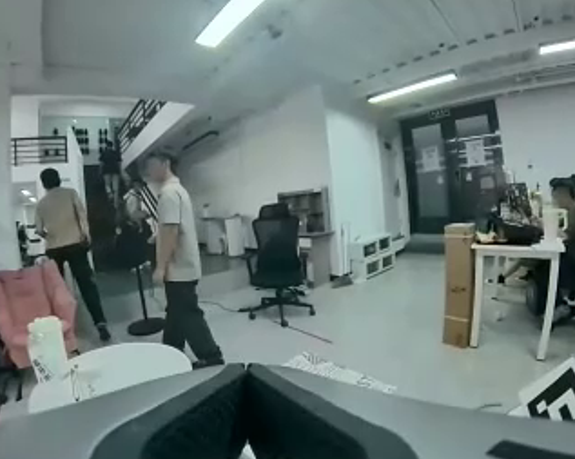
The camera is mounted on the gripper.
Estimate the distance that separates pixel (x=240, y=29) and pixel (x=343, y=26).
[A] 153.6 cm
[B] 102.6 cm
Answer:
B
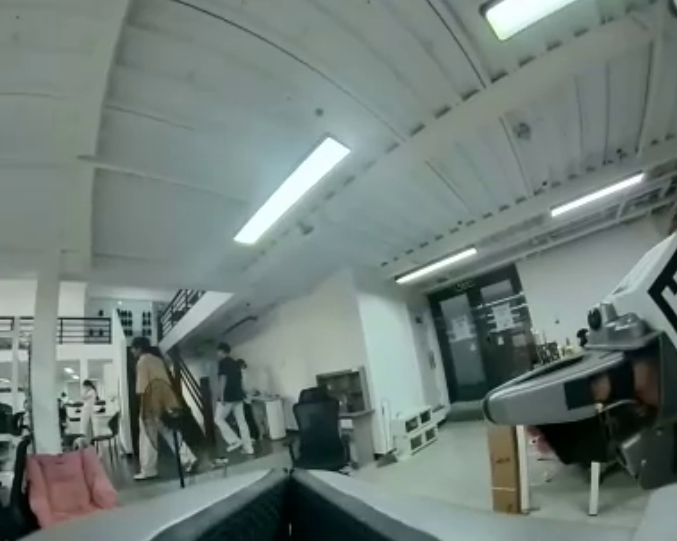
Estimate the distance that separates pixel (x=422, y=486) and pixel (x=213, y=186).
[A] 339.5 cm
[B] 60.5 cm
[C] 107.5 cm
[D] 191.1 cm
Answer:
A
